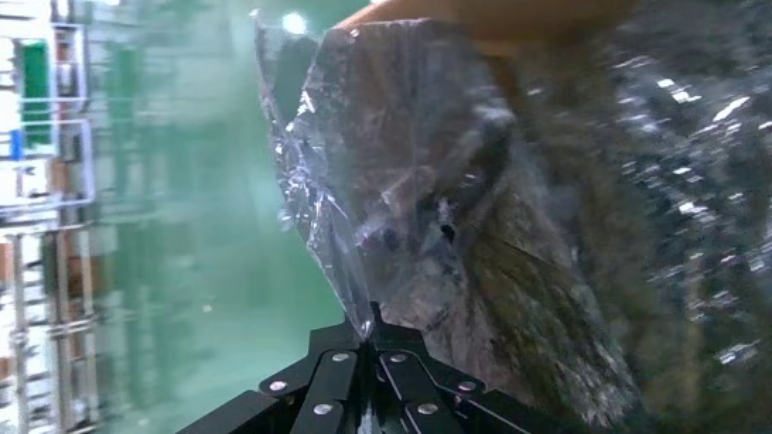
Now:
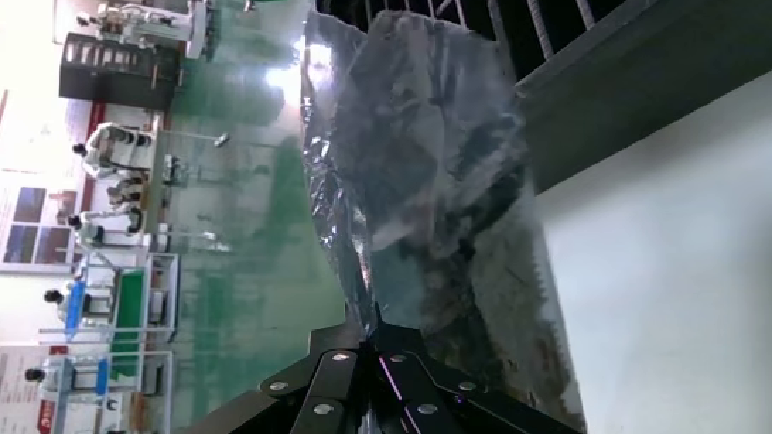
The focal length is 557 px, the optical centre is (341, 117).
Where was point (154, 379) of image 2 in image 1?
[72, 147]
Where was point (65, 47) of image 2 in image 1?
out of view
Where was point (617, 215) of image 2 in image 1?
out of view
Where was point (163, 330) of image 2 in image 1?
[74, 100]
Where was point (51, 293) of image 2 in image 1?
out of view
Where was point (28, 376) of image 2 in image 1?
out of view
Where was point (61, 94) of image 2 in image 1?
out of view
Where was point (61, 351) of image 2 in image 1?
out of view
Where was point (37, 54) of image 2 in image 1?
out of view
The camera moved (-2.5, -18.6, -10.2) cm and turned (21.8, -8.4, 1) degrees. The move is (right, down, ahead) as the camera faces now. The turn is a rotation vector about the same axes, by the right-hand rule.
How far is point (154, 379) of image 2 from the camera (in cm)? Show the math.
Same point in image 1: (72, 147)
Lens distortion: small
With the camera's turn undone = (72, 147) rotated by (-21.8, 8.4, -1) degrees = (149, 371)
Parallax in y = 371 - 379 = -8 px, too small to triangulate
Estimated depth: about 644.9 cm
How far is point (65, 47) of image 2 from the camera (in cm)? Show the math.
Same point in image 1: out of view, so can't triangulate
Estimated depth: about 780.8 cm
